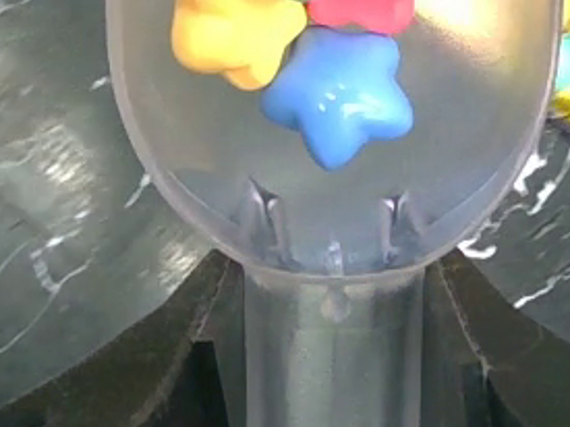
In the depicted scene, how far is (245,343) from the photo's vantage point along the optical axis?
0.12m

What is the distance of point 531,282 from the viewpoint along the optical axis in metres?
0.35

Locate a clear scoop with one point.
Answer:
[183,42]

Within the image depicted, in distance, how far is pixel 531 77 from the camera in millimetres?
118

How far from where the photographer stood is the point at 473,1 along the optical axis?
0.372 feet

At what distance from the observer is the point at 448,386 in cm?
8.8

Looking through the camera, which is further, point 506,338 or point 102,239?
point 102,239

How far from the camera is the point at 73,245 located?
0.32 meters

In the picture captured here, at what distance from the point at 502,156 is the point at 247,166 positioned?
0.03 m

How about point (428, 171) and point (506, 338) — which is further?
point (428, 171)

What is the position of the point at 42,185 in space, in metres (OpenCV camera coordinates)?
(-0.082, -0.010, 0.312)

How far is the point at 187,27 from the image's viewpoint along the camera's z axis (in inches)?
4.47

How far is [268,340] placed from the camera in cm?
12.0

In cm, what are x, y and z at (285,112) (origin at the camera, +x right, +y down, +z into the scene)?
(0.0, -1.3, 11.4)

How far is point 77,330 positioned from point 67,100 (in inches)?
3.28

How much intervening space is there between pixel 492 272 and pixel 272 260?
24.3 cm

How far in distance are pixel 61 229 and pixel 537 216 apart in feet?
0.58

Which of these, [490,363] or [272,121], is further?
[272,121]
